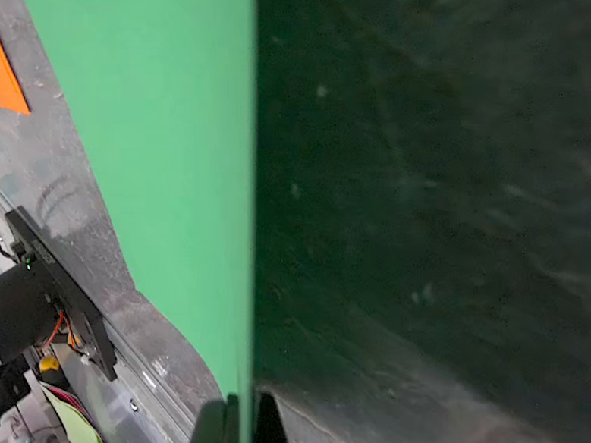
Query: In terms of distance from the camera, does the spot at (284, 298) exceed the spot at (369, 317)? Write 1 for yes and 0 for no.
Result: 1
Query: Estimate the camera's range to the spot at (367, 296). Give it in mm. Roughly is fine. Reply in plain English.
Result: 108mm from the camera.
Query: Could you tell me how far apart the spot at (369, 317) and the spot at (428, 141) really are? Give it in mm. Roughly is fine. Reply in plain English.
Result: Around 45mm.
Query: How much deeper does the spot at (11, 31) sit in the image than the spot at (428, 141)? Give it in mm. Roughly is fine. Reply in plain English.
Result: Around 134mm, I think.
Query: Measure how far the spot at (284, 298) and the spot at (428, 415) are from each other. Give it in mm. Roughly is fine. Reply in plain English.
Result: approx 41mm
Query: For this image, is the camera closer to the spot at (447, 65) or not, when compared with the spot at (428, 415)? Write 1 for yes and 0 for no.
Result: 1
